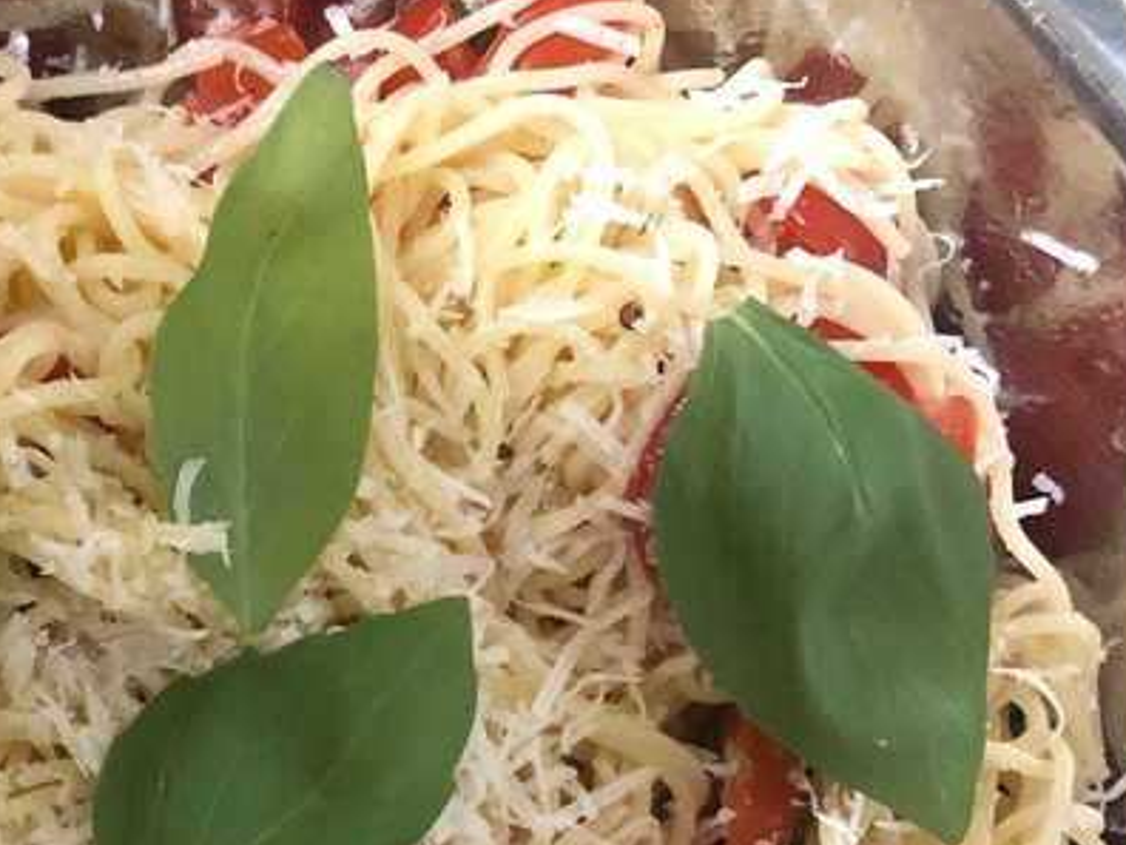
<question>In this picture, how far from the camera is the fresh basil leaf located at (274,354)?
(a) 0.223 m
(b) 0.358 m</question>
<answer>(b) 0.358 m</answer>
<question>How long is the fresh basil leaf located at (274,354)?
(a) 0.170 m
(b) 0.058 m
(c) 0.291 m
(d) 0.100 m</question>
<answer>(b) 0.058 m</answer>
